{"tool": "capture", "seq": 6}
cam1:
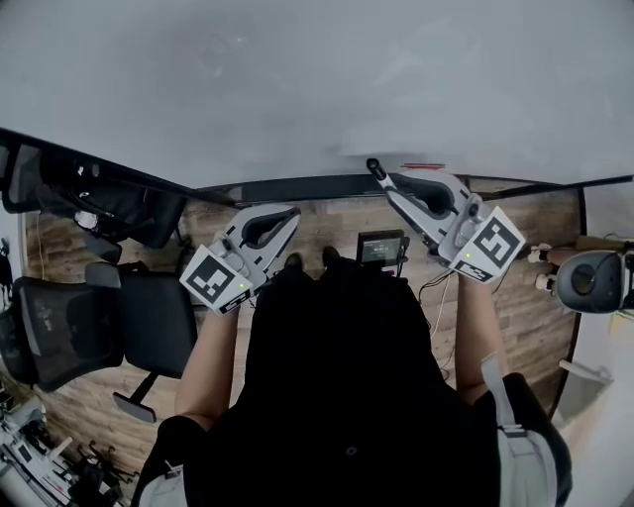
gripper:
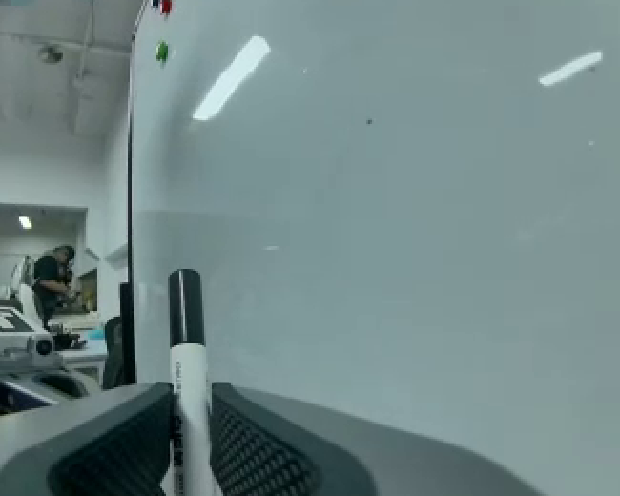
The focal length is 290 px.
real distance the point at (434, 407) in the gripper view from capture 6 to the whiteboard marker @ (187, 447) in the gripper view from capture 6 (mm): 94
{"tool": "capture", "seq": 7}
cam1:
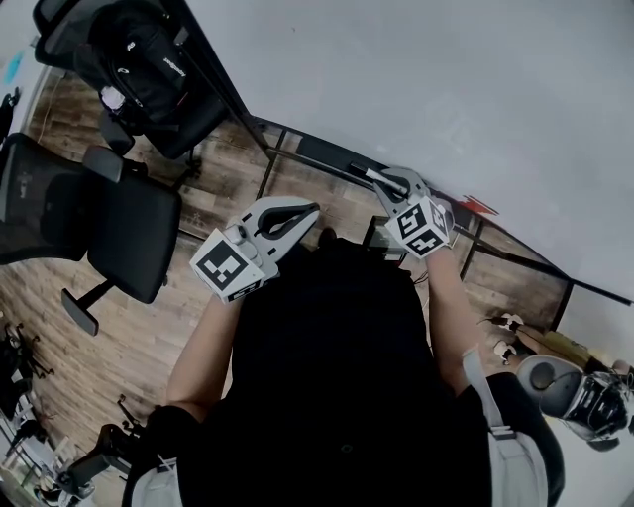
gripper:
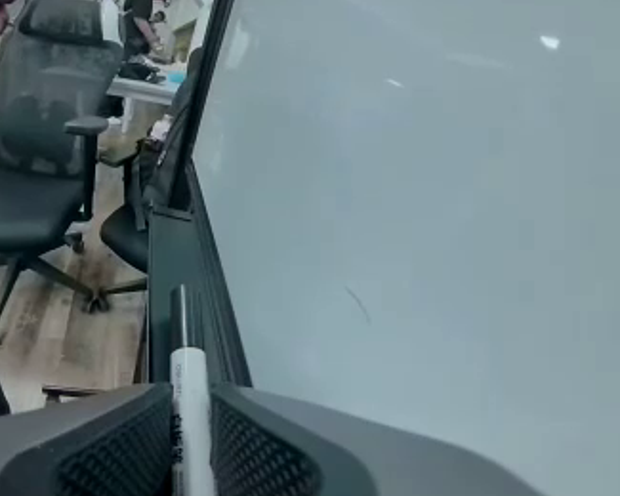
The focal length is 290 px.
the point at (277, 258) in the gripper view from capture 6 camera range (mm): 168
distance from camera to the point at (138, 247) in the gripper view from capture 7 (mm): 707
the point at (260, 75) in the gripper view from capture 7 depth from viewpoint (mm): 177
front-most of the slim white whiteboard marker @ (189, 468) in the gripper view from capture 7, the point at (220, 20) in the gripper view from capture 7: slim white whiteboard marker @ (189, 468) in the gripper view from capture 7
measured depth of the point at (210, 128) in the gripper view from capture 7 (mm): 272
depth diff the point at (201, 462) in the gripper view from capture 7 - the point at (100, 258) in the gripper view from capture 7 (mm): -987
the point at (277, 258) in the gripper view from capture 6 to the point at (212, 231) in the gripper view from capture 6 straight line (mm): 81
